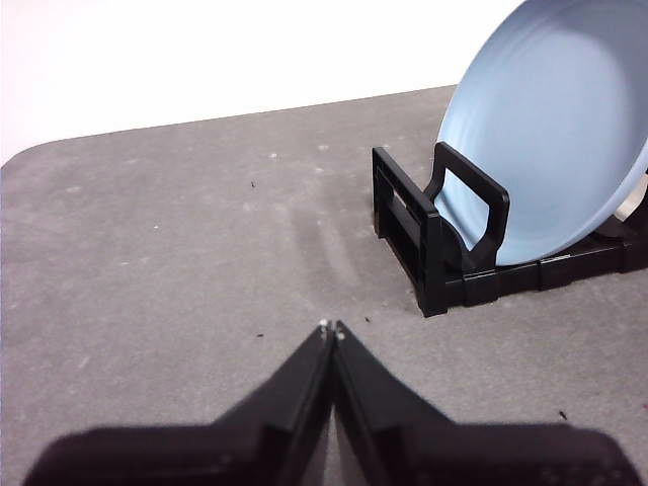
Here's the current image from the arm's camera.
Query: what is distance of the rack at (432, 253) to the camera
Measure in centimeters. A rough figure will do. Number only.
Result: 28
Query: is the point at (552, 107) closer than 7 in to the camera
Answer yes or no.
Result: no
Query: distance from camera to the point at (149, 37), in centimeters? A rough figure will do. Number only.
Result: 68
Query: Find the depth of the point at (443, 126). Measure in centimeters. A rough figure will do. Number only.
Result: 40
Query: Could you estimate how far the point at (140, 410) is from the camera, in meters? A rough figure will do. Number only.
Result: 0.26
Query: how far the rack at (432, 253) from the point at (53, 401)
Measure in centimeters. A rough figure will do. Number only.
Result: 24
